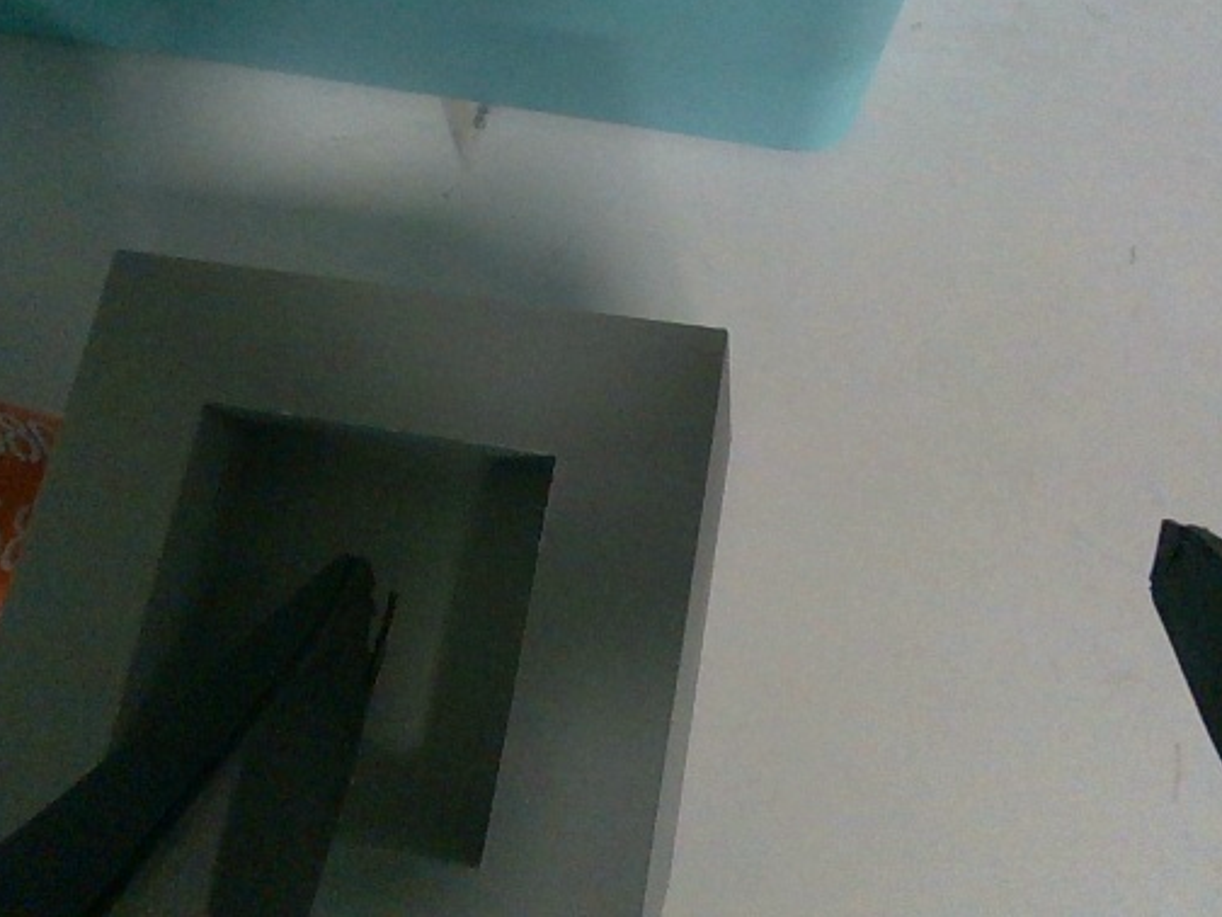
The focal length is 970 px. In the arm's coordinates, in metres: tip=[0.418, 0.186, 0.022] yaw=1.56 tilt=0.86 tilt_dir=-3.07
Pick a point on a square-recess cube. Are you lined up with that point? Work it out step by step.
Square-recess cube: at (597, 457)
Going straight down, the gripper lands at: (724, 586)
Gap right in the image ≈ -0.016 m
Gap up in the image ≈ 0.015 m
Image right, in the arm's axes = (cos(yaw), sin(yaw)) = (cos(1.56), sin(1.56)) = (0.011, 1.000)
Image up, in the arm's axes = (-sin(yaw), cos(yaw)) = (-1.000, 0.011)
Move = gap right × image right + gap up × image up = -0.016 × (0.011, 1.000) + 0.015 × (-1.000, 0.011) = (-0.015, -0.016) m
New position = tip + move = (0.418, 0.186) + (-0.015, -0.016) = (0.403, 0.170) m
Distance to move = √((-0.015)² + (-0.016)²) = 0.022 m
Lined up (within 0.02 m)? 0.022 ≥ 0.02, so no
